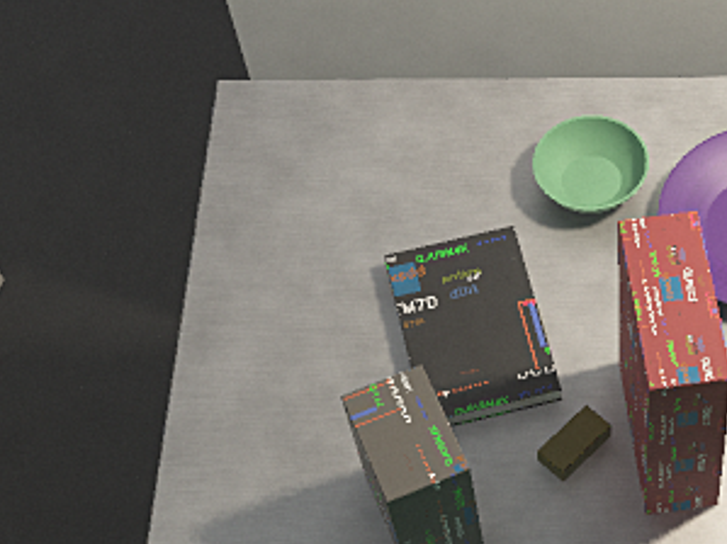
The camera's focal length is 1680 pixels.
please estimate depth for the block at (575,443)
Tell me briefly.
Answer: Close to 1.42 metres.
Straight-line distance, the block at (575,443) to the bowl at (592,163)? Tell me briefly.
Answer: Best guess: 0.31 metres.
How far apart are the box at (672,360) and the surface at (443,329) in real space, point to point? Answer in a sentence.
Answer: I'd say 0.32 metres.
distance from the surface at (334,241) to the surface at (548,370)? Tell me briefly.
Answer: 0.25 metres
How far back from the lens is the bowl at (592,163)? Tell me briefly.
Answer: Somewhere near 1.59 metres.
Could you tell me how far apart the surface at (499,229) and the surface at (511,401) really are? Answer in a sentence.
Answer: The distance is about 0.18 metres.
